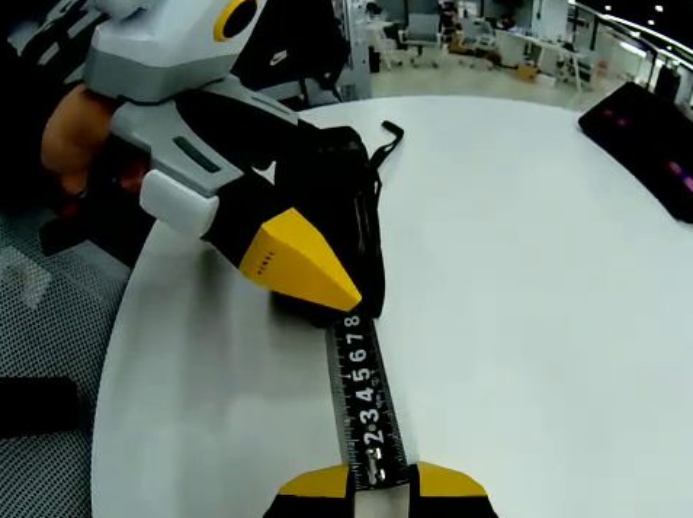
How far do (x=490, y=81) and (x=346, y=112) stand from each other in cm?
311.7

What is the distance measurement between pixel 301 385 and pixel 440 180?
0.653ft

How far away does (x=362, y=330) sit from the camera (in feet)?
0.459

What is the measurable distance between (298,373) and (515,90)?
3307 mm

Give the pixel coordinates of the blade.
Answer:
[366,395]

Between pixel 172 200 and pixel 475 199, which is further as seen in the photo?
pixel 475 199

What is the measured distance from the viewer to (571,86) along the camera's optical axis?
8.990ft

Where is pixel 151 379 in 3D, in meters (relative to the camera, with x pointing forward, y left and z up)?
(0.166, 0.134, -0.073)

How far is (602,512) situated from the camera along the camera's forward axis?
0.069m

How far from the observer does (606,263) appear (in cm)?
17.0

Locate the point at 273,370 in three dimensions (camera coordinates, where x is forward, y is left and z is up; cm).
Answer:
(15.8, 4.1, -6.0)

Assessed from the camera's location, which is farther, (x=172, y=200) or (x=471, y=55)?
(x=471, y=55)

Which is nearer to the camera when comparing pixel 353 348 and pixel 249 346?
pixel 353 348

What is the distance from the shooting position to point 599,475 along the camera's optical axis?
8.3 cm

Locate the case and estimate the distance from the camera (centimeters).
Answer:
[337,205], 14.5 centimeters

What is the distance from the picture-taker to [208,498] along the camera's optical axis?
111 mm

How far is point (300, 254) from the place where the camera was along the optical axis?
11.4 centimetres

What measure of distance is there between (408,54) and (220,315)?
4200 mm

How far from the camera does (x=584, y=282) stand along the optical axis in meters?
0.163
